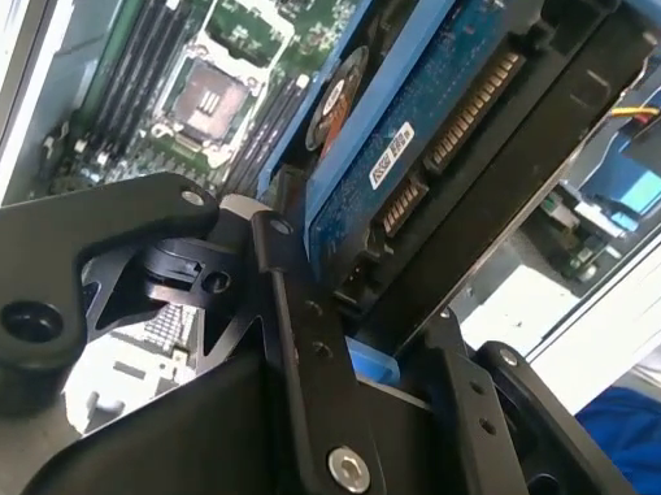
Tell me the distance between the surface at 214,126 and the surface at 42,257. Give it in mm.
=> 401
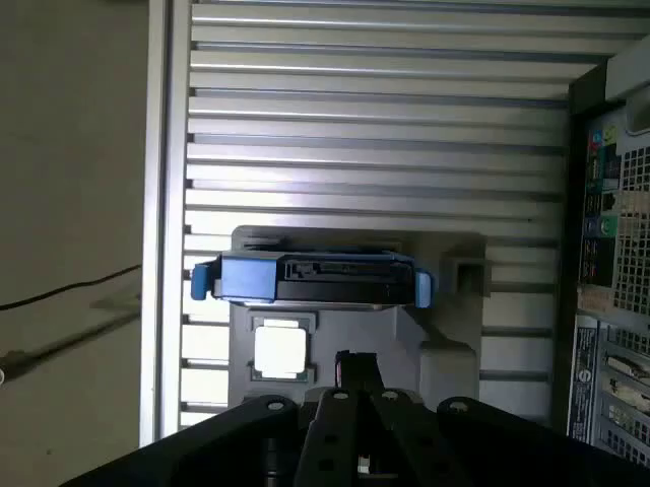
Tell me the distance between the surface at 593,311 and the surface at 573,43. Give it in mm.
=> 224
